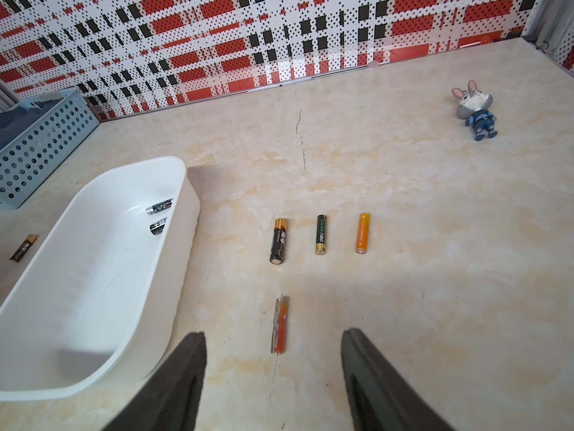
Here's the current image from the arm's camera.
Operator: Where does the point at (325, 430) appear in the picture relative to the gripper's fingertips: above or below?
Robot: Below.
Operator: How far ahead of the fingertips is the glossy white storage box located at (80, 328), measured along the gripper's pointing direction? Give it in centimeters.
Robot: Around 12.7 centimetres.
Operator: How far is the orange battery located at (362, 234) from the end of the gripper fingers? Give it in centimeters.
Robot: Around 18.7 centimetres.
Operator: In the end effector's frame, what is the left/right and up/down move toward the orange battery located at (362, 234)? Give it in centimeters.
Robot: Right: 9.5 centimetres; down: 4.4 centimetres.
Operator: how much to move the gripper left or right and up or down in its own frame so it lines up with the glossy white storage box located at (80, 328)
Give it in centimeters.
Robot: Left: 22.0 centimetres; down: 14.6 centimetres.
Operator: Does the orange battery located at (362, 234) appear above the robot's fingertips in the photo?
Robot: Yes.
